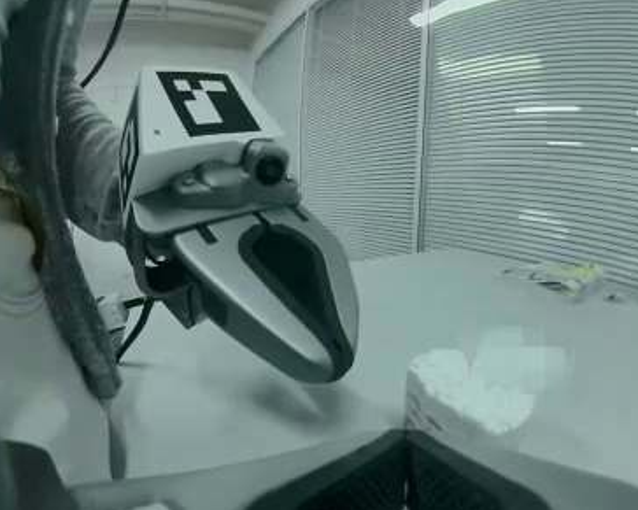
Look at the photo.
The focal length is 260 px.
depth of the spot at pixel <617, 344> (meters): 0.197
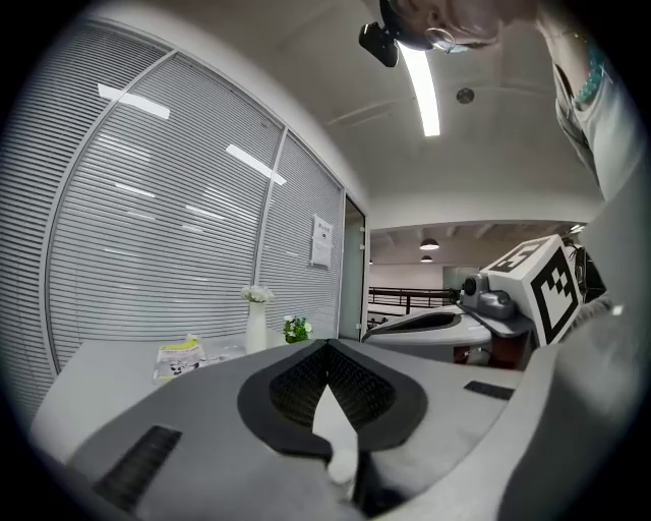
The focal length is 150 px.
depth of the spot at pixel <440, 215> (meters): 2.150
